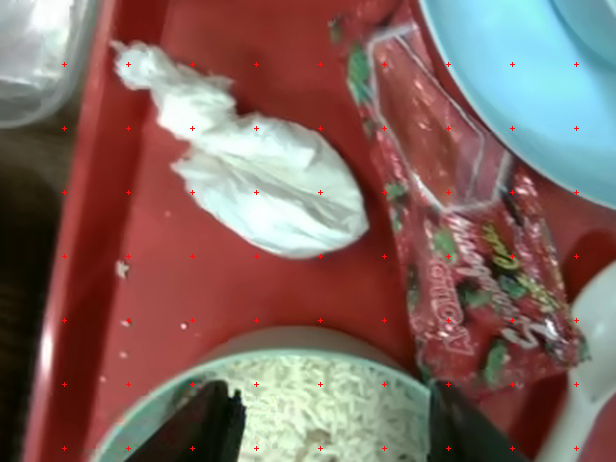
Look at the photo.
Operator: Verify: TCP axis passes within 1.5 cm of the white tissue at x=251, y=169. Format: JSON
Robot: {"value": false}
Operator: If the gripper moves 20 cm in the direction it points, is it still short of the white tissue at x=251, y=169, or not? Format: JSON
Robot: {"value": false}
